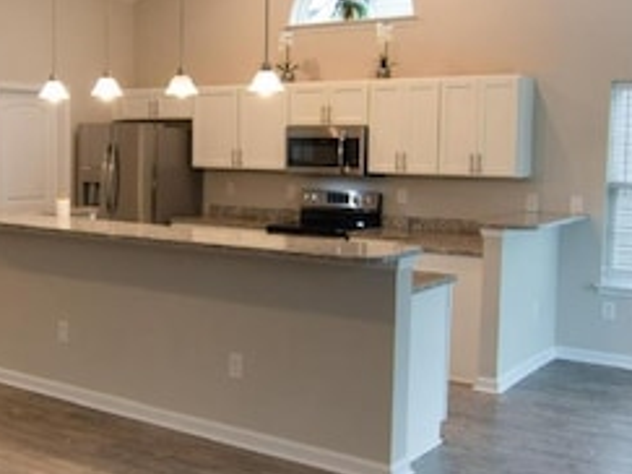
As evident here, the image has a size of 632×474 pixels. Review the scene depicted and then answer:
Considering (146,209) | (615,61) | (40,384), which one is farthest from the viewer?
(146,209)

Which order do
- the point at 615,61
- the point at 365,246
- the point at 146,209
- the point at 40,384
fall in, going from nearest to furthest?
the point at 365,246 → the point at 40,384 → the point at 615,61 → the point at 146,209

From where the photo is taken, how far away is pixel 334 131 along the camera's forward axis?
718 centimetres

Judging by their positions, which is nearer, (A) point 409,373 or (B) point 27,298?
(A) point 409,373

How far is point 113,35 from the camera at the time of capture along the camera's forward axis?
865 centimetres

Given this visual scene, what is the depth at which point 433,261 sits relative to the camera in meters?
6.30

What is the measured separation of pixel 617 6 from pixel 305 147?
2502mm

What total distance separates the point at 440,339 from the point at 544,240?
2217 millimetres

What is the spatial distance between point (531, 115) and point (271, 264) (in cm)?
311

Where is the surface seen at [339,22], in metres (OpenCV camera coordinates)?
(0.18, -1.85, 7.64)

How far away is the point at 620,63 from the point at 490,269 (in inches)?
74.6

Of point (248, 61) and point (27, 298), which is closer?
point (27, 298)

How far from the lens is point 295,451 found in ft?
14.9

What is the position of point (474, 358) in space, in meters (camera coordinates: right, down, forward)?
(1.02, 0.80, 6.07)

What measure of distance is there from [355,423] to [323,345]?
0.40 m

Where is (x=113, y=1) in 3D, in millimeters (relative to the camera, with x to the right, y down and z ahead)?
(-2038, -2360, 8587)

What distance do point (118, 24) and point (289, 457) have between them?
5.59 metres

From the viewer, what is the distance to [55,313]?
17.8 ft

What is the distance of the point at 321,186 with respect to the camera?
25.5ft

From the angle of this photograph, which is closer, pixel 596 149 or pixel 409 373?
pixel 409 373

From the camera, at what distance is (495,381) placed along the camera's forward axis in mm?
5959

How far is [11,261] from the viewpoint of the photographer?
18.4 ft

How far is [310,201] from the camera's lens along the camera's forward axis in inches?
290
